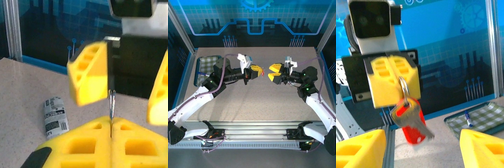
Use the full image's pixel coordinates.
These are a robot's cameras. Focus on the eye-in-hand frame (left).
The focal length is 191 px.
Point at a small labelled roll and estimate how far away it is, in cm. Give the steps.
Pixel: (55, 116)
Edge pixels: (44, 119), (66, 115)
Apparent size = sqrt((66 - 44)^2 + (119 - 115)^2) = 22 px
Real size ≈ 6.1 cm
Depth = focal length * real size / apparent size = 191 * 6.1 / 22 = 53.0 cm
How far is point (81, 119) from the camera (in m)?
0.586
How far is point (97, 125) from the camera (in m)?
0.081
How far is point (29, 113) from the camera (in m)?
0.579
